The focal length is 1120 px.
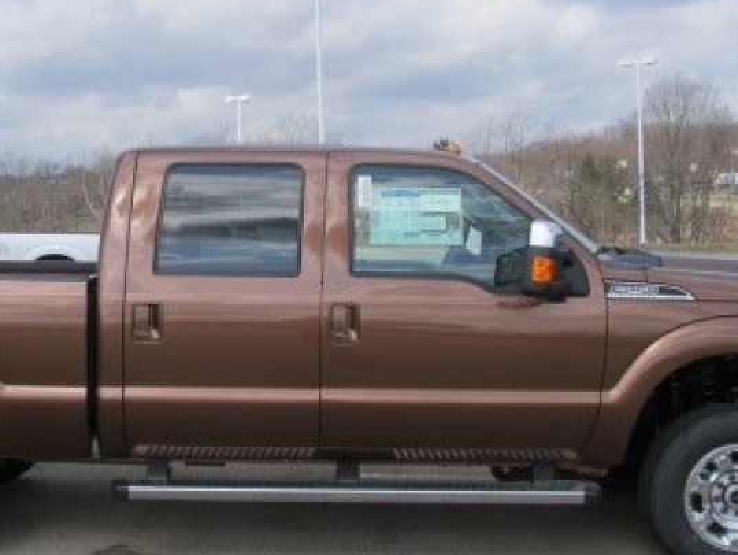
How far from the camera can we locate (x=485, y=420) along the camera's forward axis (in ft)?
16.7

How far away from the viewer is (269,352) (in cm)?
500

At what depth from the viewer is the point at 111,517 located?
6.10 metres

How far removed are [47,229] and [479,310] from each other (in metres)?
30.1

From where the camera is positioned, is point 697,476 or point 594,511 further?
point 594,511

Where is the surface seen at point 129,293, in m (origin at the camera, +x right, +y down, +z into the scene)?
(-1.09, 0.07, 5.01)

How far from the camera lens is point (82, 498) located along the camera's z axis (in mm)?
6493

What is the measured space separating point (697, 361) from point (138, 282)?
254 centimetres

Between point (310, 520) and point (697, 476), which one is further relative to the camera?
point (310, 520)

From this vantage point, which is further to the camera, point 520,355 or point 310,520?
point 310,520

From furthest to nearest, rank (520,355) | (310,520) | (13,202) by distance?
(13,202) → (310,520) → (520,355)

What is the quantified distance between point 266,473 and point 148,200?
7.43 feet

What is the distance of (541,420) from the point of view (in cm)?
510

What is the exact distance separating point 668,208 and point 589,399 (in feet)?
128

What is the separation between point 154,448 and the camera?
16.8ft

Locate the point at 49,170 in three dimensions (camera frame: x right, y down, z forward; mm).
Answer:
(-11913, -4003, 41031)

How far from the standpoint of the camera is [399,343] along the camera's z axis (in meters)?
5.01

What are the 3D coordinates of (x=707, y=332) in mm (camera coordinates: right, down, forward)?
(1480, 242, 5088)

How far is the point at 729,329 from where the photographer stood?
509cm

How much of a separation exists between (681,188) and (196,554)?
39.2 metres

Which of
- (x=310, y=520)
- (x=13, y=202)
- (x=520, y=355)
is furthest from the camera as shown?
(x=13, y=202)

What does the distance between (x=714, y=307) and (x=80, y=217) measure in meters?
31.4

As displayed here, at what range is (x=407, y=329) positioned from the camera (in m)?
5.02
